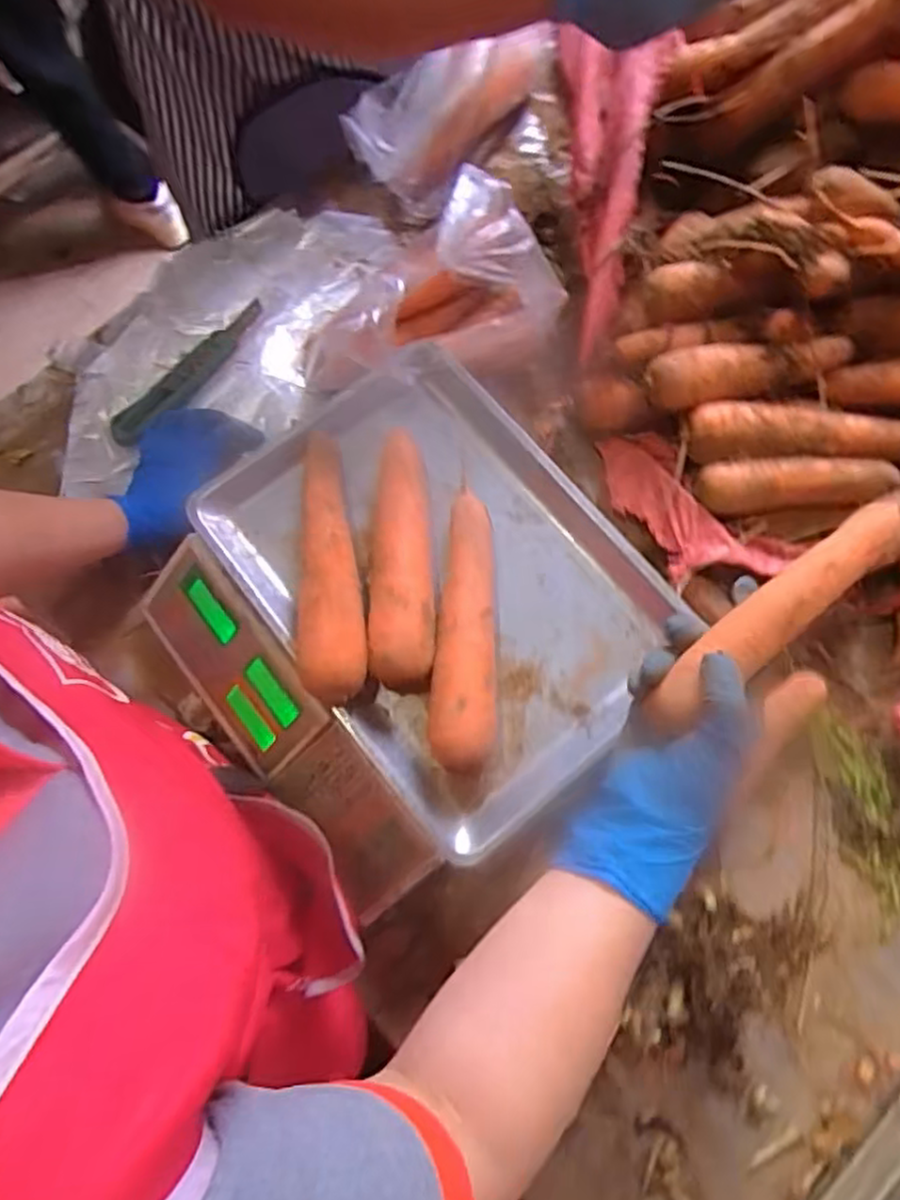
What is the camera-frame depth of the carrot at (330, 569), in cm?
51.3
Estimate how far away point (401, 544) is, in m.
0.489
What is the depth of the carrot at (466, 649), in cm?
49.9
